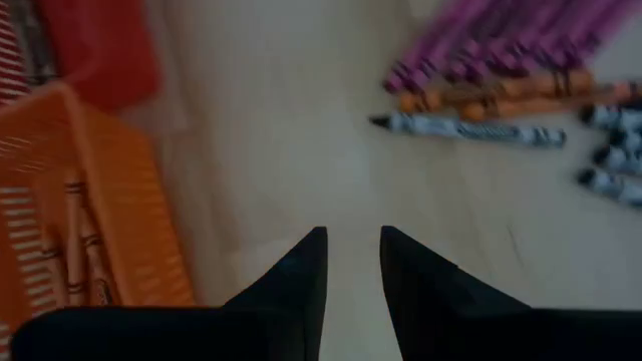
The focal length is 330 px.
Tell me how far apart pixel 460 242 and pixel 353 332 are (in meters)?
0.074

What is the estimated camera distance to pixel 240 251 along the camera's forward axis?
187 mm

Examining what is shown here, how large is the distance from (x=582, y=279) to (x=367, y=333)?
4.20 inches

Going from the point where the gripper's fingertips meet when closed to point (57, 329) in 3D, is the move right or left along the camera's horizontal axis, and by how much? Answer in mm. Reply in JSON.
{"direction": "left", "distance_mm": 40}

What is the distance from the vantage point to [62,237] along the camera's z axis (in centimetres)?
20.4

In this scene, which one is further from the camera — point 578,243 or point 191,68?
point 191,68

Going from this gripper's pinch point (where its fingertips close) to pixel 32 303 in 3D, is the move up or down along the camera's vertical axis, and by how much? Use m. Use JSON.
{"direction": "down", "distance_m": 0.053}

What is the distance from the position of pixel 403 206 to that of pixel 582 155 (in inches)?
3.41

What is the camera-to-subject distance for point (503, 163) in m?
0.161

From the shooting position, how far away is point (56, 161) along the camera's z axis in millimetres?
196

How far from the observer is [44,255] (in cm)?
20.0

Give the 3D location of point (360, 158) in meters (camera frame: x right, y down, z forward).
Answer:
(0.020, -0.012, 0.175)

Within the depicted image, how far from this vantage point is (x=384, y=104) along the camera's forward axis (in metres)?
0.173

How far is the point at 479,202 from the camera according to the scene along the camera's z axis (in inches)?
6.41

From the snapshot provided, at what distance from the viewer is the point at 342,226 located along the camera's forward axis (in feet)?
0.577

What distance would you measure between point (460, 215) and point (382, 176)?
0.043 m

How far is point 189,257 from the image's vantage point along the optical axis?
0.193m

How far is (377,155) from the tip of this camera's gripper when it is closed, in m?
0.074

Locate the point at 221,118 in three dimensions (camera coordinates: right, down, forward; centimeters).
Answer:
(-5.9, -3.7, 19.1)

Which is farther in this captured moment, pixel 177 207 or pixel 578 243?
pixel 177 207

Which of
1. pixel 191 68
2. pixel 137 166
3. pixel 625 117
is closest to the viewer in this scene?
pixel 625 117

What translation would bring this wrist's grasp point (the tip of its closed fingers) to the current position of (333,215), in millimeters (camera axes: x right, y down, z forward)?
(-5, -1, 68)

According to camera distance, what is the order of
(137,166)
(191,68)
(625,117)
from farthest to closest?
(191,68) → (137,166) → (625,117)

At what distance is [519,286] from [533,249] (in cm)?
1.9

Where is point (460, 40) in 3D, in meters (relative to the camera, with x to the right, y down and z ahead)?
(0.069, -0.070, 0.161)

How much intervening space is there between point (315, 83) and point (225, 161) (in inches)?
2.69

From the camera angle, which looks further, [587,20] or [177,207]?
[177,207]
